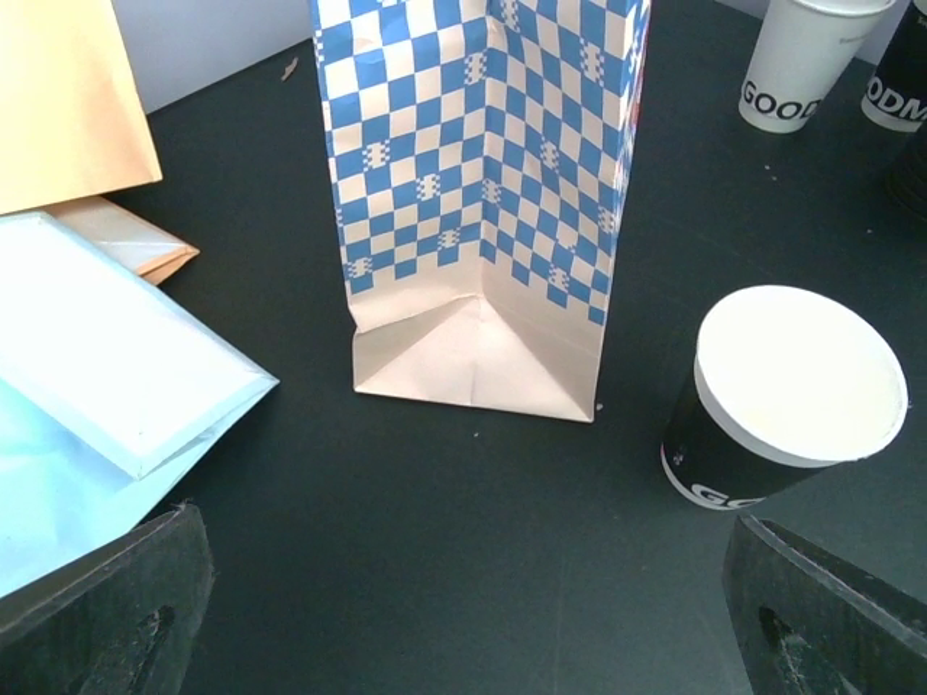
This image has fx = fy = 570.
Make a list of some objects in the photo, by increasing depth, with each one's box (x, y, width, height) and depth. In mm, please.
black paper cup: [660, 285, 248, 226]; 243 mm
blue checkered paper bag: [310, 0, 339, 421]; 254 mm
light blue paper bag: [0, 213, 277, 384]; 304 mm
brown paper bag: [0, 0, 161, 214]; 370 mm
brown paper bag: [42, 197, 156, 88]; 414 mm
white paper cup: [739, 0, 156, 133]; 441 mm

